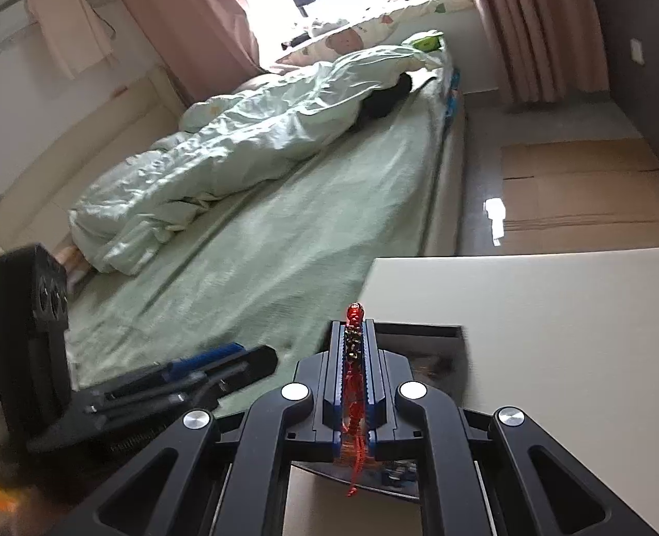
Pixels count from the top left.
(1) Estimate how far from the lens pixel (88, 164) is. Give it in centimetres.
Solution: ~155.2 cm
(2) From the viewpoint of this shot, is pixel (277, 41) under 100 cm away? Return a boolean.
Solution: false
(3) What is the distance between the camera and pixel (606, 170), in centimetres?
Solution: ~75.3 cm
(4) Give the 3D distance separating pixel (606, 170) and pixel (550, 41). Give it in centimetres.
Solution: ~67.7 cm
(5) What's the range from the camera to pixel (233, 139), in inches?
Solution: ~28.2 in
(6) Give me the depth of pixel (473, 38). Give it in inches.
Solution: ~44.5 in
